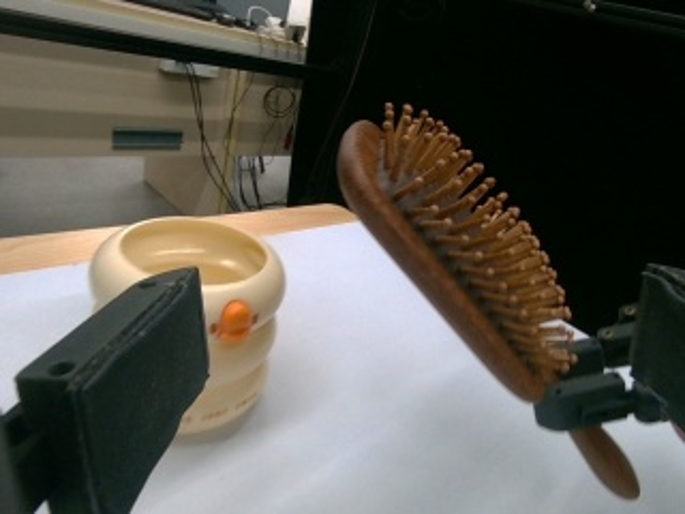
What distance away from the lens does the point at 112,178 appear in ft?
6.58

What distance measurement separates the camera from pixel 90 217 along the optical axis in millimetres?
1679

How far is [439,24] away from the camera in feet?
4.51

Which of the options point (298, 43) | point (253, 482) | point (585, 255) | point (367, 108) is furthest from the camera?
point (298, 43)

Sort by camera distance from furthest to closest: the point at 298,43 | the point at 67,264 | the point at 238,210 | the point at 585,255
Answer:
the point at 238,210, the point at 298,43, the point at 585,255, the point at 67,264

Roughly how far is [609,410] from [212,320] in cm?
18.9

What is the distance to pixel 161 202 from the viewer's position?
1920 mm

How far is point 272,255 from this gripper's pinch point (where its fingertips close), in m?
0.17

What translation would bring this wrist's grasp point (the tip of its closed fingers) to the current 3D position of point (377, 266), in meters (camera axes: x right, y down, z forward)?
(0.024, 0.003, 0.410)

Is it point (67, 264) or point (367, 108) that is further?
point (367, 108)

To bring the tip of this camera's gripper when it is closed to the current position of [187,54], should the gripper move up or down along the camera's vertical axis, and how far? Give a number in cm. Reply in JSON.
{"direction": "up", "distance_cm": 47.3}

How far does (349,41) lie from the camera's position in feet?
4.51

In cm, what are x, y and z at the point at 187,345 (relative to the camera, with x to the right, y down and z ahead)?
(-2.9, 1.6, 8.8)

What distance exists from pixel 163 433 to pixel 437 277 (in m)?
0.10

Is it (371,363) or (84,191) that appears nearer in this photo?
(371,363)

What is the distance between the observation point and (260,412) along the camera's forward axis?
0.982 ft

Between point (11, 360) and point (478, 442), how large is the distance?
30.3 cm

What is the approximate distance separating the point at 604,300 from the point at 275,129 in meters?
1.23

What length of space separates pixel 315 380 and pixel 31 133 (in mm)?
1286

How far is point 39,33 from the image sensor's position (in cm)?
89.1

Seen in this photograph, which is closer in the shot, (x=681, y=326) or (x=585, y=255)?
(x=681, y=326)

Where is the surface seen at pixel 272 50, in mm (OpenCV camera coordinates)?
(-226, -679, 1537)

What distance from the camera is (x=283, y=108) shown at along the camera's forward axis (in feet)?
5.58

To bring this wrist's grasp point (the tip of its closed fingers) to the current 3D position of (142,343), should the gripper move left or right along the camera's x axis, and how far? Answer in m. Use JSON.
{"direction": "left", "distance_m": 0.047}

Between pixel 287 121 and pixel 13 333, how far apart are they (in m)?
1.53

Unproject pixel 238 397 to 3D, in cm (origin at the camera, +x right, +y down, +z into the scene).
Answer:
(-6.0, 8.2, 27.5)

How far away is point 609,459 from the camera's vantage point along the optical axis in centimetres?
20.7
